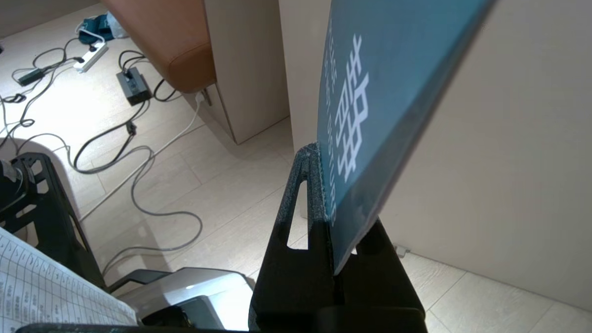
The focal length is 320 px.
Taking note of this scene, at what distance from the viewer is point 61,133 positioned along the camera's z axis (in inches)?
53.84

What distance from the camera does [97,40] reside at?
5.644 feet

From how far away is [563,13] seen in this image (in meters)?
0.349

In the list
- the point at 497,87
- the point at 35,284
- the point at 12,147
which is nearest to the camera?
the point at 35,284

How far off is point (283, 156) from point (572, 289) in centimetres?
90.0

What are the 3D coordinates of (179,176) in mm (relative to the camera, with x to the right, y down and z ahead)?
(-442, 38, 1194)

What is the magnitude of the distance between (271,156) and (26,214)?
2.695 feet

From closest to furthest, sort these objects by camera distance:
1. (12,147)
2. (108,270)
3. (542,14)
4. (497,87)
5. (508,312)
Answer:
(542,14) → (497,87) → (508,312) → (108,270) → (12,147)

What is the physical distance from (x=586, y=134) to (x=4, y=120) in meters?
2.034

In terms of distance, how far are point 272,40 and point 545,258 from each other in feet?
3.111

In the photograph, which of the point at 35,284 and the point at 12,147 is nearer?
the point at 35,284

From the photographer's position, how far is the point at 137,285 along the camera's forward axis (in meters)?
0.765

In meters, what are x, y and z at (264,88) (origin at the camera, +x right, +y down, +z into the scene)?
(-0.114, -0.284, 1.160)

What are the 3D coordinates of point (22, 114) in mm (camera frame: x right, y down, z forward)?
(-1281, -242, 1451)

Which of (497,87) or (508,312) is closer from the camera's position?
(497,87)

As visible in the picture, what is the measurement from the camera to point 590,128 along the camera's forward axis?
0.433 meters

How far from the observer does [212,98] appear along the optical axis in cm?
116.1

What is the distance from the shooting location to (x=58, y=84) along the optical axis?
1.561m

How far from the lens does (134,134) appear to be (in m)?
1.332

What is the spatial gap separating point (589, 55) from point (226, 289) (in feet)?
2.336

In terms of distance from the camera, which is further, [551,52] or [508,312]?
[508,312]

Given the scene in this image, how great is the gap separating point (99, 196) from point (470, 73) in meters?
1.241

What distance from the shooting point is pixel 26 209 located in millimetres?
468
